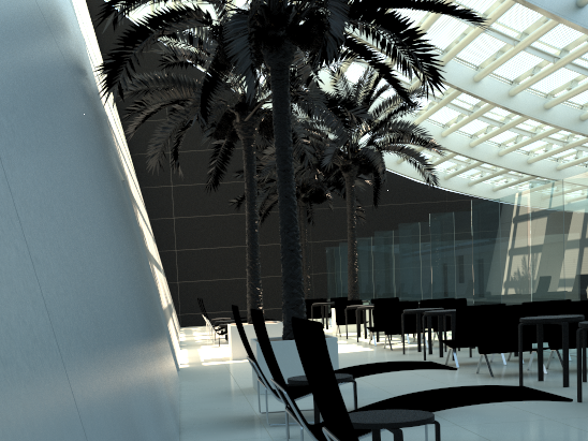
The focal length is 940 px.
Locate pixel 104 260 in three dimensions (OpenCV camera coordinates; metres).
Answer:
(-1.09, 0.22, 5.42)

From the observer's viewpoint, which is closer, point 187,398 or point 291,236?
point 187,398

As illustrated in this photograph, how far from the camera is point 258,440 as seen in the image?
7856 millimetres

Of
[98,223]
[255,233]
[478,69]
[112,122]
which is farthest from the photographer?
[478,69]

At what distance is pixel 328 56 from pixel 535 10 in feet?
31.9

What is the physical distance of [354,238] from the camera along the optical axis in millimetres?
25601

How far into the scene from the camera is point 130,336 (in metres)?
5.66

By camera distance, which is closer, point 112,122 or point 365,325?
point 112,122

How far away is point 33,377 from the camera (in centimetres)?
203

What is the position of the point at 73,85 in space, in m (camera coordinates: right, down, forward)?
(-1.82, -1.10, 7.93)

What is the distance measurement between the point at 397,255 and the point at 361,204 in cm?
1179

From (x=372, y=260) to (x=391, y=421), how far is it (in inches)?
936

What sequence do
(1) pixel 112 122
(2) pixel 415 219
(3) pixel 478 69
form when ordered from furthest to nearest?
(2) pixel 415 219, (3) pixel 478 69, (1) pixel 112 122

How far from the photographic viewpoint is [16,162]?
2.88 m

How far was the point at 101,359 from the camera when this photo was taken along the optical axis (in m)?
3.57

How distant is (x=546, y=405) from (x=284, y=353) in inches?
133

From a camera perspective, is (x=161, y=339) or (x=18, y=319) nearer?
(x=18, y=319)

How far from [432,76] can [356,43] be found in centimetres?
154

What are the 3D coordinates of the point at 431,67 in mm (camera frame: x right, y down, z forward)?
(1622, -1778, 12019)

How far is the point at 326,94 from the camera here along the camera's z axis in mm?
18599

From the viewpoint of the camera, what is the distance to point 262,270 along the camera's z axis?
36741 mm

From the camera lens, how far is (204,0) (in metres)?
11.8

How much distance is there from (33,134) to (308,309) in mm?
26092
